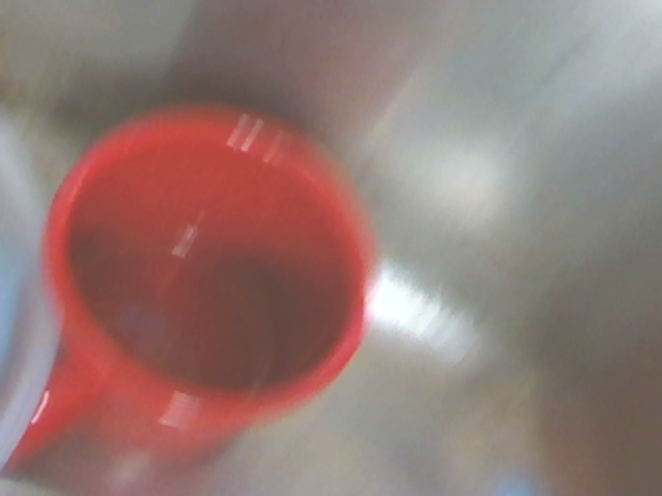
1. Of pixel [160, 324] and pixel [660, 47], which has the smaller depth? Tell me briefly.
It's pixel [660, 47].
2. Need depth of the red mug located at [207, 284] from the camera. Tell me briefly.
Maybe 0.398m.
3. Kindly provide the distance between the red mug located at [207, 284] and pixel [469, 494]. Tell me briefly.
roughly 0.105m
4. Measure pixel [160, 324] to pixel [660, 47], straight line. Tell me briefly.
My estimate is 0.170m.
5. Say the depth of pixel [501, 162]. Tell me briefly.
That's 0.369m.
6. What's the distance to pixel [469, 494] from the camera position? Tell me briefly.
That's 0.403m.
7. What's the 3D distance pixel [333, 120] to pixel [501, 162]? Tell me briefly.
About 0.051m.
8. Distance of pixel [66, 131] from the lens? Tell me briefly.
Estimated at 0.411m.
